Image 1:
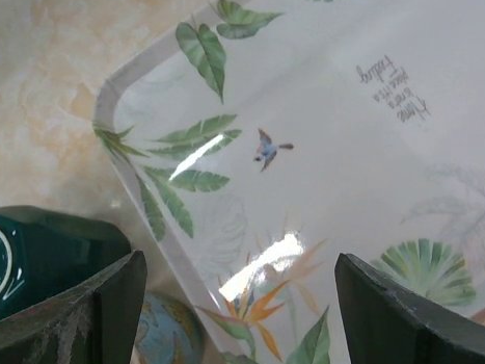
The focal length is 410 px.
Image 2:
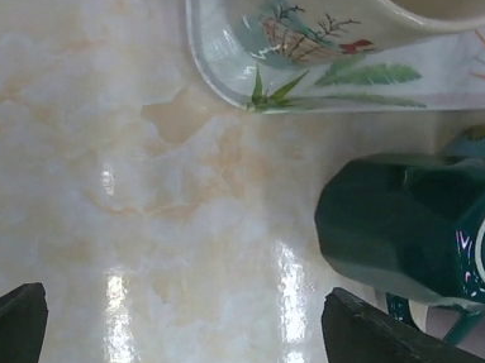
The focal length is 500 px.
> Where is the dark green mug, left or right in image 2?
right
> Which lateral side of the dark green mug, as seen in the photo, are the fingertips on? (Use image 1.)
right
